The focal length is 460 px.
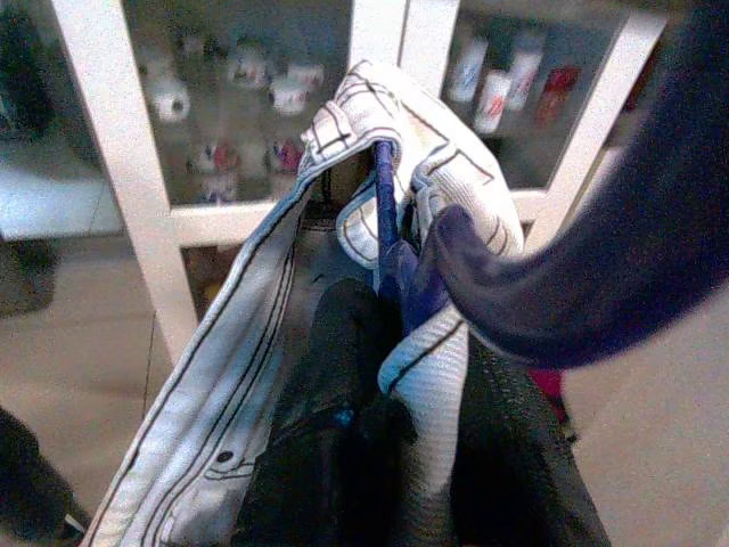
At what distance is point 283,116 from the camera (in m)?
0.672

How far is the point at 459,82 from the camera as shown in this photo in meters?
0.669

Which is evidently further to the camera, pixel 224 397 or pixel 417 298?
pixel 224 397

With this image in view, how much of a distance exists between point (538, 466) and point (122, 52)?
0.567m

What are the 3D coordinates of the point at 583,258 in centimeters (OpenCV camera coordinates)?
(2.9, -0.1, 6.0)

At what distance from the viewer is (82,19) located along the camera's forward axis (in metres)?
0.455

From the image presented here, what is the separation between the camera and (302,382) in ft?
0.208

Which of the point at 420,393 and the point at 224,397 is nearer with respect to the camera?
the point at 420,393

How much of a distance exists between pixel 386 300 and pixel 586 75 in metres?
0.729

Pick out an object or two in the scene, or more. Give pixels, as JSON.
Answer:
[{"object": "blue hanger", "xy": [385, 189]}]

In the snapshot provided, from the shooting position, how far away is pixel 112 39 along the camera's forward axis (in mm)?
473

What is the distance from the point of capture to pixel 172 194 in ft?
2.150

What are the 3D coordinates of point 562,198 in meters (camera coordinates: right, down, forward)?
(0.339, -0.119, 0.792)

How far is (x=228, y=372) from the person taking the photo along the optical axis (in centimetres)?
10.7

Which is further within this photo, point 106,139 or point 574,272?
point 106,139

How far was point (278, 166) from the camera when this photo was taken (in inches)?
27.24

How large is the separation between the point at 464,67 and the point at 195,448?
0.659 metres

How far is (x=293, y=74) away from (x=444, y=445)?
0.654 meters
